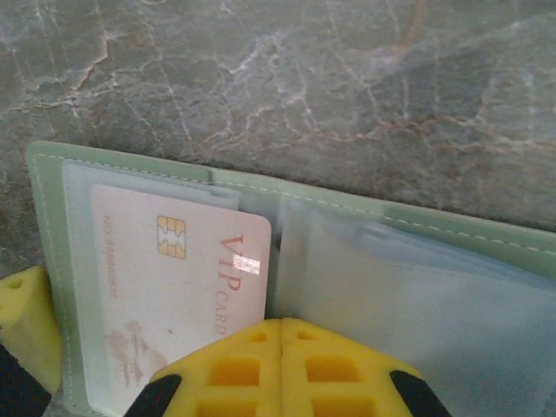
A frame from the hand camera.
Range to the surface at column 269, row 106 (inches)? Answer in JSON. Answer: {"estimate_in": 3.2}
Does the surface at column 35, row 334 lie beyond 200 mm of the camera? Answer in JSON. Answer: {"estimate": false}
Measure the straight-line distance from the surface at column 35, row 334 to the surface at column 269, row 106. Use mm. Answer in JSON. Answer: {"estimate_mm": 98}
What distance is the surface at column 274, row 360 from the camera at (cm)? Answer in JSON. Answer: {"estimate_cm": 6.9}
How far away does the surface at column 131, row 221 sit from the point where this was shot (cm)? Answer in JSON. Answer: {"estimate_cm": 9.5}
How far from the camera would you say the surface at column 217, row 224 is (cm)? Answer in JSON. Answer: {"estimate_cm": 8.5}
